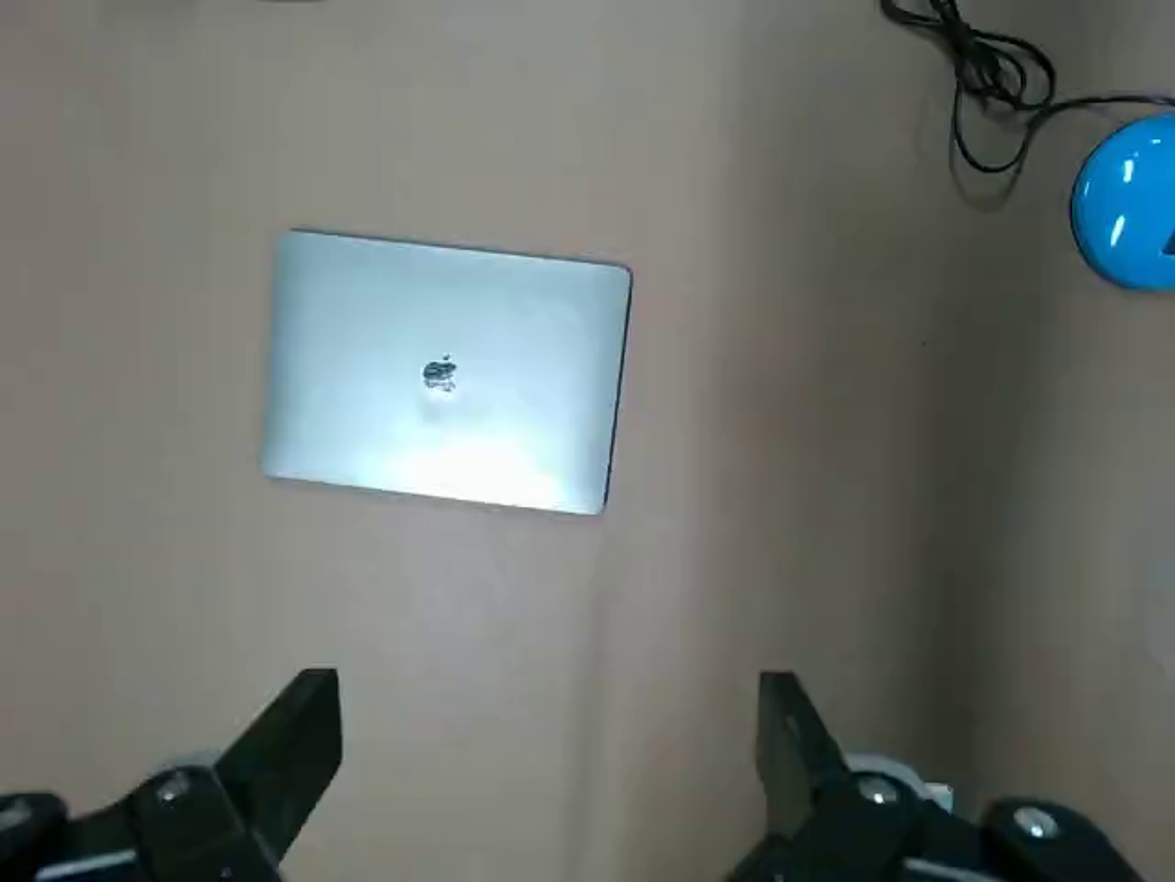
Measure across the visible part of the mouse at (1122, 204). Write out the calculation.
Physical size ~ 12.5 cm
Endpoints: (1122, 129), (1122, 285)
Apparent size = 285 - 129 = 156 px
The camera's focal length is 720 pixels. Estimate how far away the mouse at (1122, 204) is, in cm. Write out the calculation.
Depth = focal length * physical size / apparent size = 720 * 12.5 / 156 = 57.7 cm
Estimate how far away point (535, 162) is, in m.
0.599
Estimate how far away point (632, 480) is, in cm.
62.2
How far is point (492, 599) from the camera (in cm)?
63.5
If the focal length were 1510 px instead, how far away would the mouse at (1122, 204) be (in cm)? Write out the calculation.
Depth = focal length * physical size / apparent size = 1510 * 12.5 / 156 = 121.0 cm
